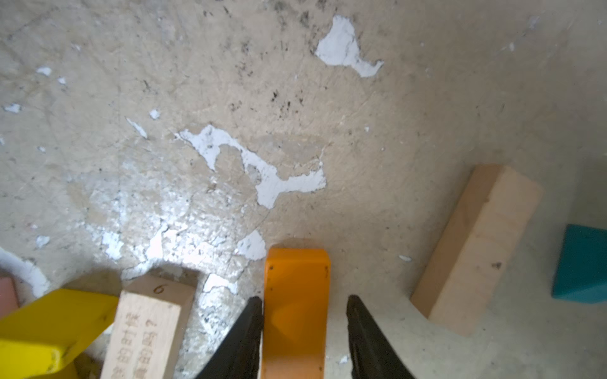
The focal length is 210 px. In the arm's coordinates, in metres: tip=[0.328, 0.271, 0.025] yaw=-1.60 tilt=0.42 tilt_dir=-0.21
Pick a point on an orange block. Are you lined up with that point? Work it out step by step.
Orange block: at (298, 269)
Spot straight below the gripper: (300, 310)
Offset right in the image: about -0.002 m
Offset up in the image: about 0.019 m
Image right, in the arm's axes = (cos(yaw), sin(yaw)) = (cos(-1.60), sin(-1.60)) = (-0.029, -1.000)
Image up, in the arm's axes = (-sin(yaw), cos(yaw)) = (1.000, -0.029)
Move = offset right * image right + offset up * image up = -0.002 * (-0.029, -1.000) + 0.019 * (1.000, -0.029) = (0.019, 0.001) m
New position = tip + move = (0.328, 0.271) + (0.019, 0.001) = (0.347, 0.272) m
Distance to move = sqrt(0.019^2 + 0.001^2) = 0.019 m
Lined up (within 0.02 m)? 0.019 < 0.02, so yes
